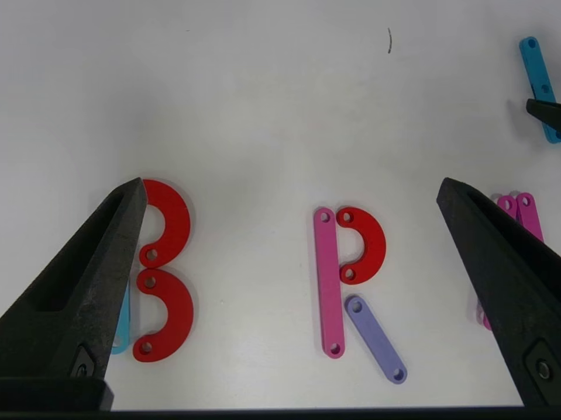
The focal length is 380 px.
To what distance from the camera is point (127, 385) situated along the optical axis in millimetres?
291

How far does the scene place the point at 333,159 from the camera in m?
0.352

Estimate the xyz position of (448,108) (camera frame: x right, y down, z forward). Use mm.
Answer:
(171, -103, 387)

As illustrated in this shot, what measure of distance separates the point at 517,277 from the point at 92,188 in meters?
0.301

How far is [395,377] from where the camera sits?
1.125 feet

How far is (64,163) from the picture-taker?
30.0cm

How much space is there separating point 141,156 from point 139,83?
6.5 centimetres

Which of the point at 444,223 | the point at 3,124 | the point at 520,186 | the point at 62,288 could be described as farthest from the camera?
the point at 520,186

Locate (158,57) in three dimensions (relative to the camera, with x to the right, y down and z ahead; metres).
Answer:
(-0.108, -0.135, 0.327)

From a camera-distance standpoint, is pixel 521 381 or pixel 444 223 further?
pixel 444 223

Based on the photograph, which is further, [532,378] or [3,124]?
[3,124]

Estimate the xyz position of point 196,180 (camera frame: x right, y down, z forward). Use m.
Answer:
(-0.073, -0.025, 0.322)

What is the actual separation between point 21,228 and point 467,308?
398 millimetres

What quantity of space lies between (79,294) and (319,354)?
0.932 ft

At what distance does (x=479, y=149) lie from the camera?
1.279 feet

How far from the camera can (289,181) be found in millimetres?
340

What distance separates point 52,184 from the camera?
0.296m

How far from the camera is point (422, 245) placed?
0.363 metres

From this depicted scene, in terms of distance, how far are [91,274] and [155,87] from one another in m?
0.277

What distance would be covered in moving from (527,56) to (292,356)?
1.294ft

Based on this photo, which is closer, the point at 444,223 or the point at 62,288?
the point at 62,288

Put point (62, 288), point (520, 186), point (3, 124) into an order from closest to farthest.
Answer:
1. point (62, 288)
2. point (3, 124)
3. point (520, 186)

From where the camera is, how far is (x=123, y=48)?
1.054ft
